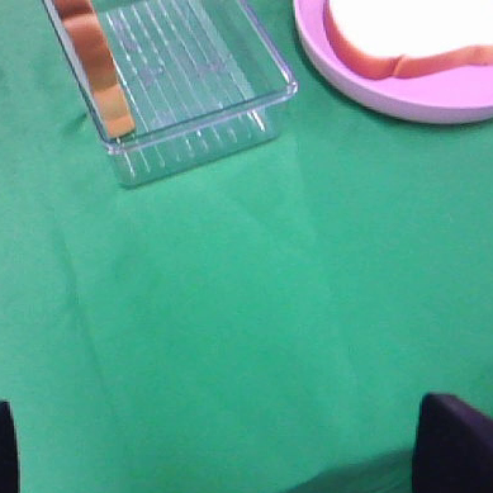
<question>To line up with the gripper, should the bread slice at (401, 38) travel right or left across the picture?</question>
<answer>Left.</answer>
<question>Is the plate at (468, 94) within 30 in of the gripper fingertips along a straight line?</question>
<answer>Yes.</answer>
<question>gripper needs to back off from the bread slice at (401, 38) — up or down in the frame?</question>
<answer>Down.</answer>
